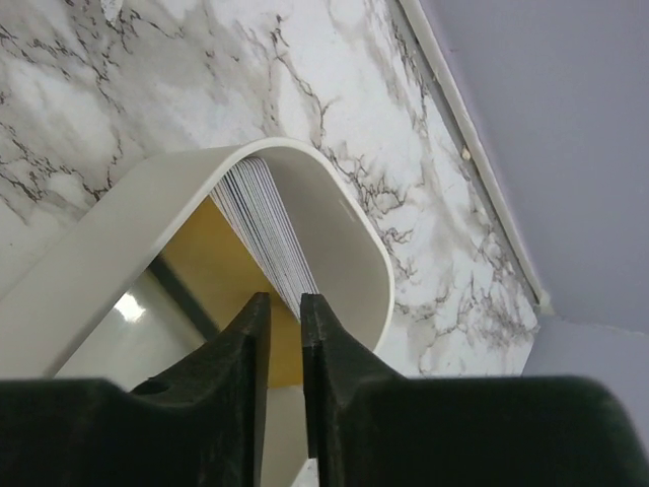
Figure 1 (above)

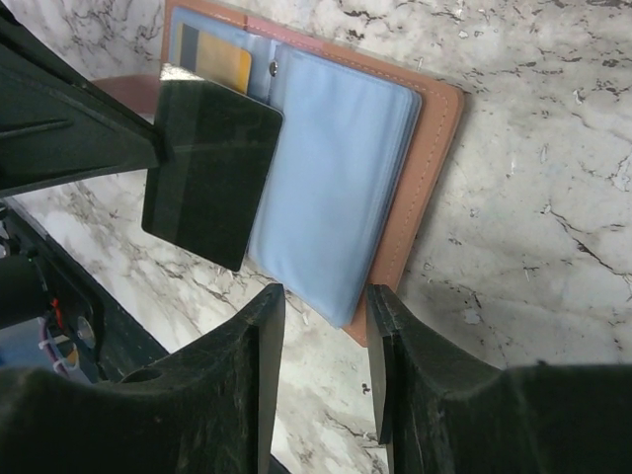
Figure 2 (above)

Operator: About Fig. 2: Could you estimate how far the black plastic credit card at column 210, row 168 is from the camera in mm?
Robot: 188
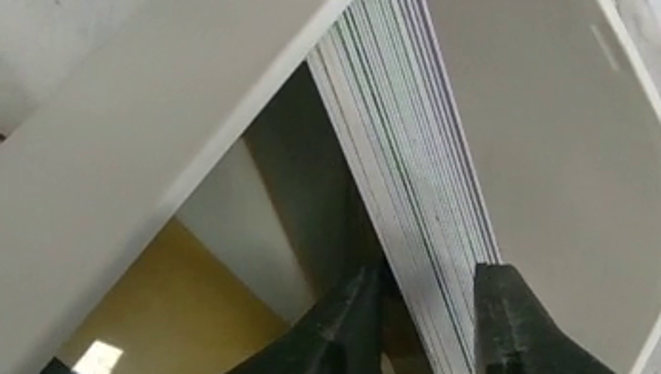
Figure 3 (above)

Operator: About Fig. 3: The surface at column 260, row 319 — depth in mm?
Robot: 198
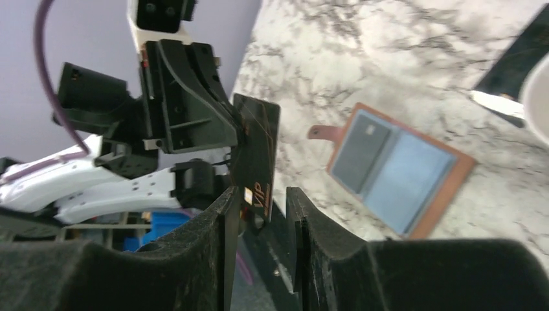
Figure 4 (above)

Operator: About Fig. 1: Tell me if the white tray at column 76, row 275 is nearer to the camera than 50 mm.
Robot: No
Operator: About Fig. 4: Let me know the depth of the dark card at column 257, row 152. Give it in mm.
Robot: 201
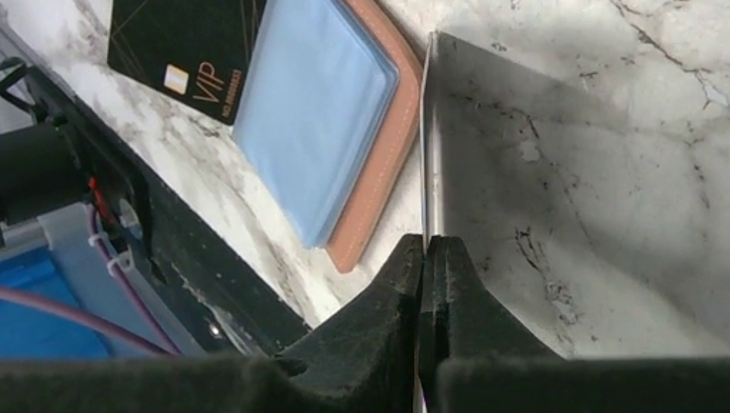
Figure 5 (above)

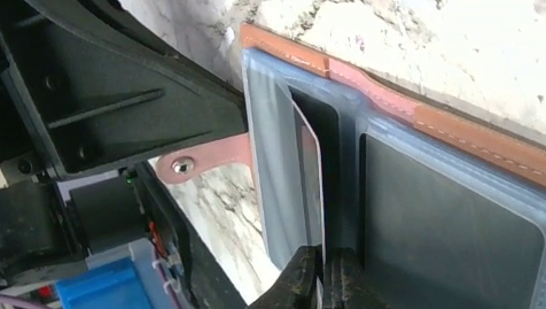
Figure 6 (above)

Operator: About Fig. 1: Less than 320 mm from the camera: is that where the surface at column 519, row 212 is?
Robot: No
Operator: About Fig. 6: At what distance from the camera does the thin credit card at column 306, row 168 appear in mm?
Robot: 161
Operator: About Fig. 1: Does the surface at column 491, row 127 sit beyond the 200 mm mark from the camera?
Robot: Yes
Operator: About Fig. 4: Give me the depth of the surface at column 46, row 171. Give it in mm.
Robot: 388
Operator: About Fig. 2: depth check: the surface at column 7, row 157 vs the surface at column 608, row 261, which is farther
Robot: surface at column 7, row 157
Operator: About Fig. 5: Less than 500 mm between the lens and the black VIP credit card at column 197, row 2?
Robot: Yes
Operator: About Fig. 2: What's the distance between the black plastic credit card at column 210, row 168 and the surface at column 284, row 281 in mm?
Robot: 59
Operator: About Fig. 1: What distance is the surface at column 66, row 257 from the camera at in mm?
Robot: 148
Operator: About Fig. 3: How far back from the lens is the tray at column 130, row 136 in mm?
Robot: 121
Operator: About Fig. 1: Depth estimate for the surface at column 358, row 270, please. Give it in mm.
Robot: 184
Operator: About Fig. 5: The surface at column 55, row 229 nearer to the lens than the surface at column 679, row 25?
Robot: No
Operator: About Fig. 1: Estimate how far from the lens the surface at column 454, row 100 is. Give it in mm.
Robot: 341
